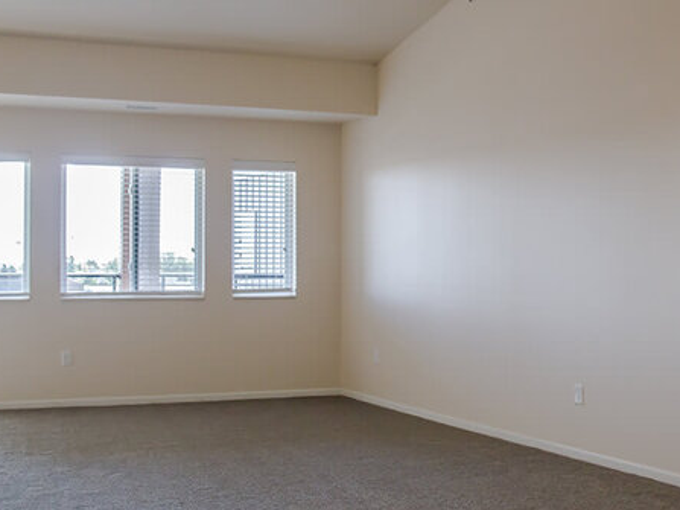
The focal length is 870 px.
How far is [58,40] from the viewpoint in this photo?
672 centimetres

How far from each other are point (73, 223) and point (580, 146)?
14.2 ft

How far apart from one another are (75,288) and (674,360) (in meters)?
4.93

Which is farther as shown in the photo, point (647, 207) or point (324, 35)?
point (324, 35)

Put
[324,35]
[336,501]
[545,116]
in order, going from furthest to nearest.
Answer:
[324,35] > [545,116] > [336,501]

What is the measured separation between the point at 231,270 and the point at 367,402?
1657mm

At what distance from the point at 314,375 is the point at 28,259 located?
8.65 feet

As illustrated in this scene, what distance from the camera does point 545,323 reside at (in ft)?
17.6

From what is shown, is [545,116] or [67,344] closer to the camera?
[545,116]

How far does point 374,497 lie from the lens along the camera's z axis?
4.31 meters

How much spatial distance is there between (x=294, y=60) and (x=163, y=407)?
10.1ft

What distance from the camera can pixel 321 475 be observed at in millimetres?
4773

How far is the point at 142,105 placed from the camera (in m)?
7.04

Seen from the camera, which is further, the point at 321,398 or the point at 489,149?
the point at 321,398

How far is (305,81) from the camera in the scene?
23.9 feet

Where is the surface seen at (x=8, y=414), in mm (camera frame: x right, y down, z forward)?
(-2582, 1245, 6839)

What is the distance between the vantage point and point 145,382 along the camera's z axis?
24.4 ft

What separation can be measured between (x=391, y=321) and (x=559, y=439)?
2.20 meters

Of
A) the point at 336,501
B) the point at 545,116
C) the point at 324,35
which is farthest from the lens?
the point at 324,35

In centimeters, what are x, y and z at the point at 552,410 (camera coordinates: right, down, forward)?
(131, 95, 529)

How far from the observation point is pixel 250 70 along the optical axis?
7159 millimetres

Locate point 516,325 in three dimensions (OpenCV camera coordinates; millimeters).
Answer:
(1153, 457, 5636)

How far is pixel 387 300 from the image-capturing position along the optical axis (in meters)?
7.22
